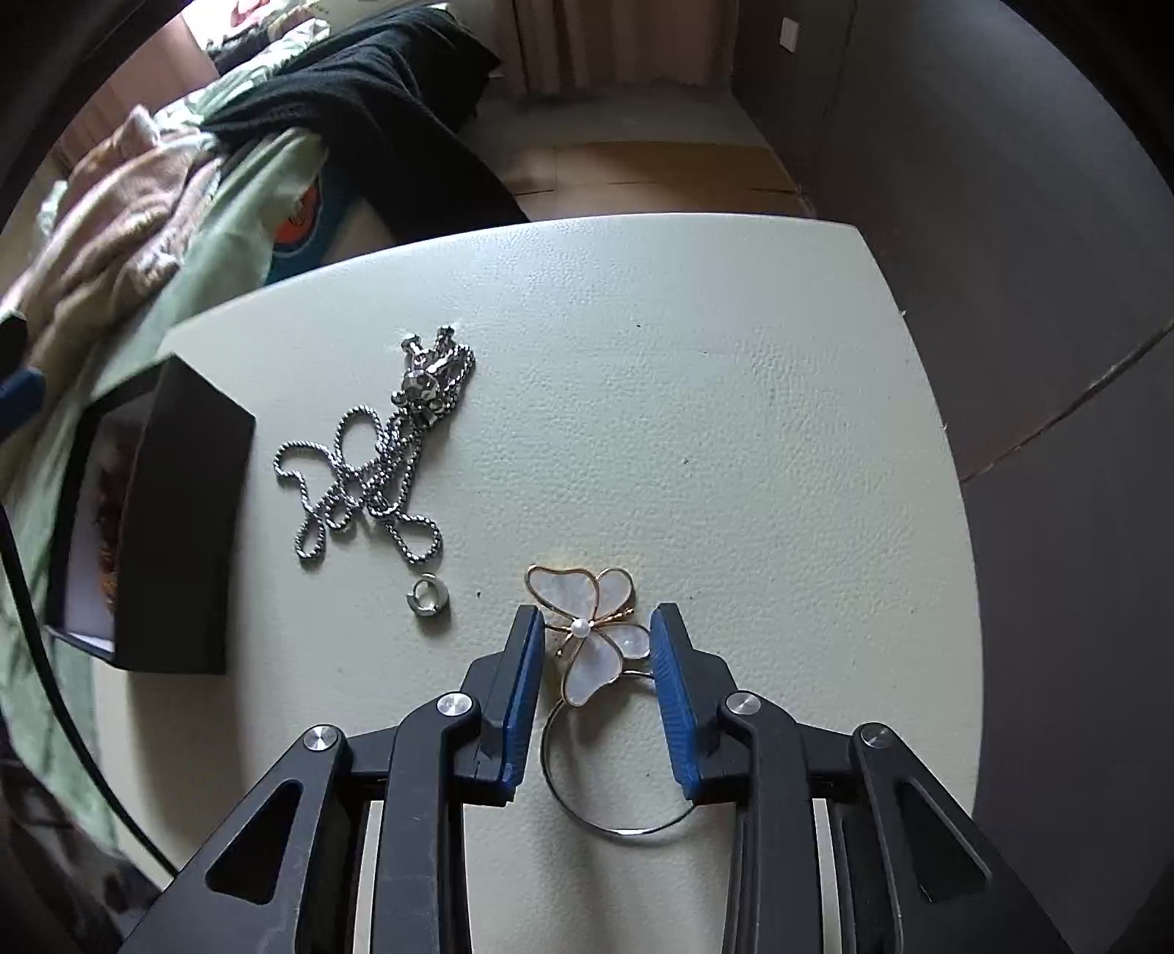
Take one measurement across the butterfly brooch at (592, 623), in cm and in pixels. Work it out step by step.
Real span ≈ 3.4 cm
Edge pixels: (574, 569), (612, 681)
Span in pixels = sqrt((612 - 574)^2 + (681 - 569)^2) = 118 px
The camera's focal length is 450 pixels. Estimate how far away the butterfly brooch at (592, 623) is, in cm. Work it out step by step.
Depth = focal length * real span / span in pixels = 450 * 3.4 / 118 = 13.0 cm
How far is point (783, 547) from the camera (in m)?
0.127
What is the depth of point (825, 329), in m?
0.146
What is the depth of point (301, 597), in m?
0.134
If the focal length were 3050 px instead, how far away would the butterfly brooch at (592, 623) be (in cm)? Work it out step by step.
Depth = focal length * real span / span in pixels = 3050 * 3.4 / 118 = 87.9 cm
